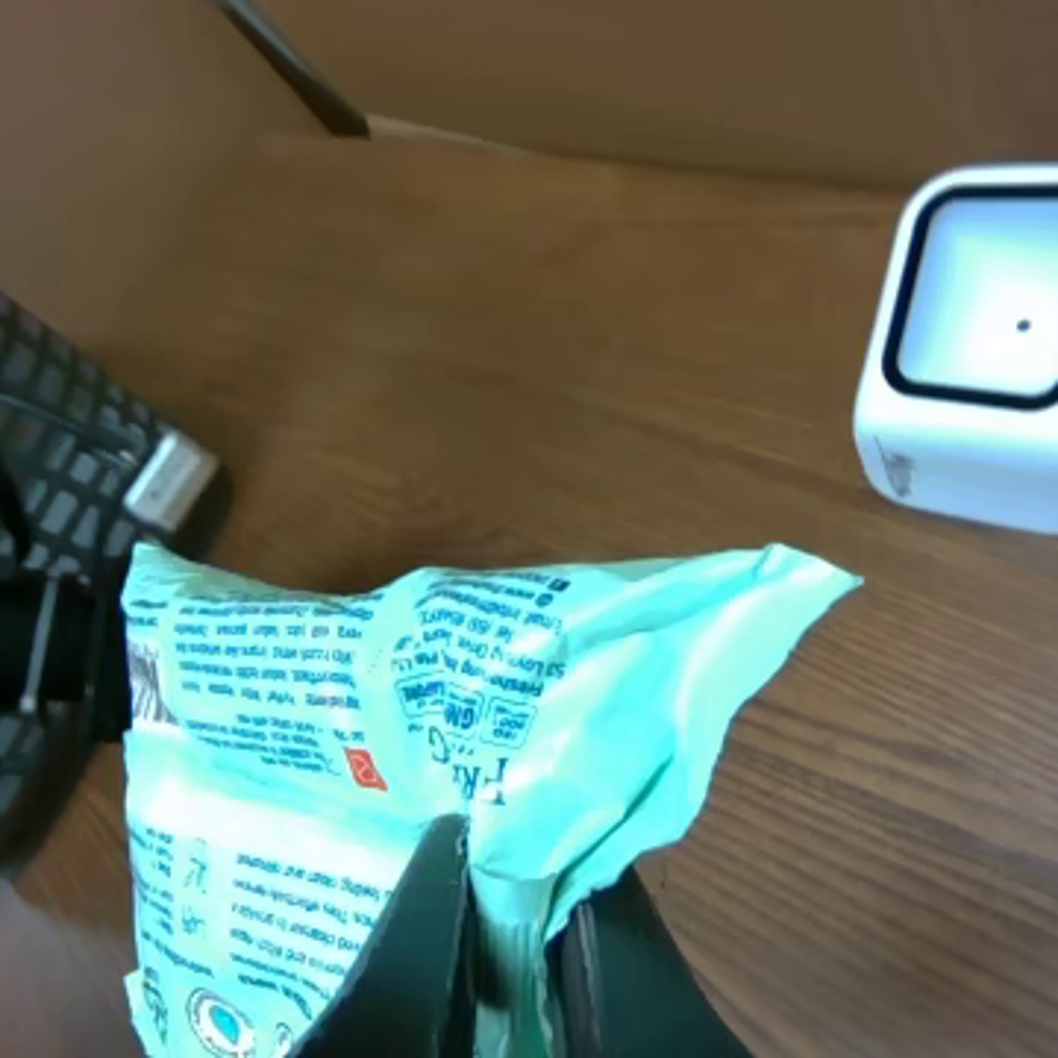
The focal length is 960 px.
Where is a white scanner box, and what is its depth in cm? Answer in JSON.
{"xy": [994, 371], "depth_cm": 35.6}
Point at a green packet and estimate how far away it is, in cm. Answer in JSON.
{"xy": [506, 695], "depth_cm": 8.7}
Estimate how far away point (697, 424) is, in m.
0.513
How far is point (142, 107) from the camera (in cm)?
91.1
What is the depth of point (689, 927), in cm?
40.1
